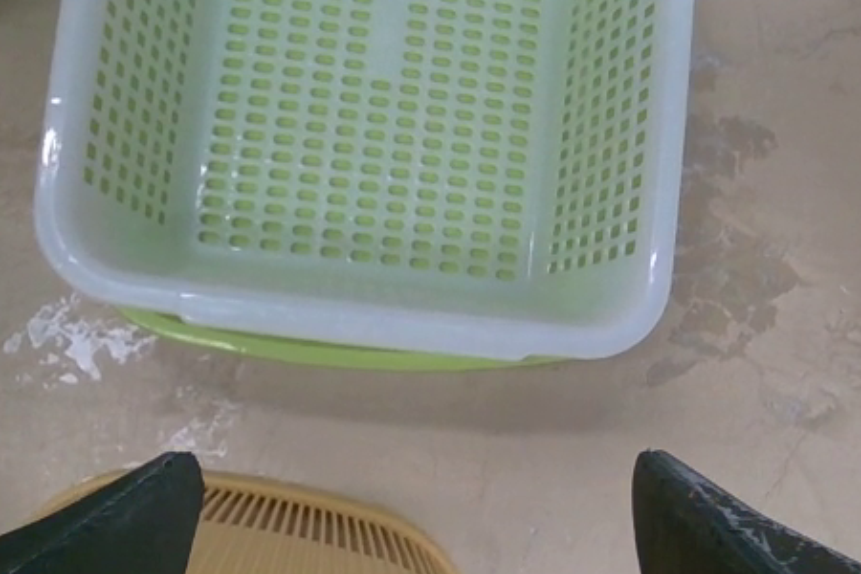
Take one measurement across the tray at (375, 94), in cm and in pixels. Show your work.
Physical span ≈ 26.6 cm
Edges: (51, 75), (681, 118)
Span in pixels = sqrt((681 - 51)^2 + (118 - 75)^2) = 631 px
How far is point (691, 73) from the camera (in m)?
0.492
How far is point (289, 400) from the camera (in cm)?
43.6
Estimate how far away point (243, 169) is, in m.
0.442
